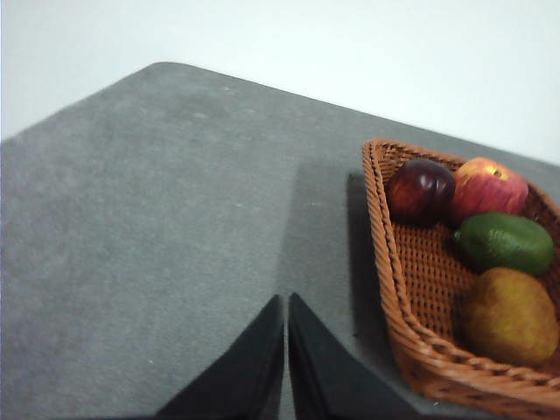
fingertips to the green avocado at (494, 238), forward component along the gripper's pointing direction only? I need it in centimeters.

19.5 centimeters

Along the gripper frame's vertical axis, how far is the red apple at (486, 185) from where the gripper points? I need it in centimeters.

down: 3.6 centimeters

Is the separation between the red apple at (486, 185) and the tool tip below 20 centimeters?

no

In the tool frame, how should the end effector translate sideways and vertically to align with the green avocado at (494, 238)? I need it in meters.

right: 0.170 meters, down: 0.066 meters

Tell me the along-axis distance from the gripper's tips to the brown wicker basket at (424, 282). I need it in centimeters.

17.8 centimeters

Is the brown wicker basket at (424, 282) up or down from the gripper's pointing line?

down

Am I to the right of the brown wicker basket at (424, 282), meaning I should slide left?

no

